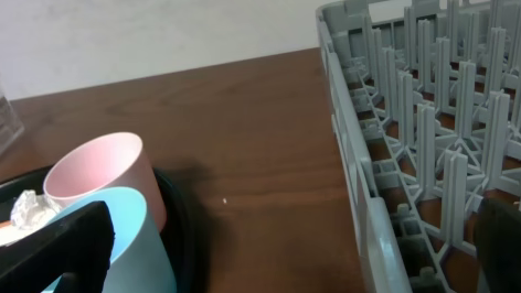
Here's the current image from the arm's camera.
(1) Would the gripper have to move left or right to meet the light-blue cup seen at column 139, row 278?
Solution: left
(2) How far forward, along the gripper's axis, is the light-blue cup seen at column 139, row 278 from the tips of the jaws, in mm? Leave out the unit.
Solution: 75
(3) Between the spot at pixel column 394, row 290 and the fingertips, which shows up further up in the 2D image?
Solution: the fingertips
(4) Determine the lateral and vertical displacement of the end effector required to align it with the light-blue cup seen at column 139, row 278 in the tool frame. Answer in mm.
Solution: 91 to the left; 112 down
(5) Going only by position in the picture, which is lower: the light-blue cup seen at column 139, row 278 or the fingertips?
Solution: the light-blue cup seen at column 139, row 278
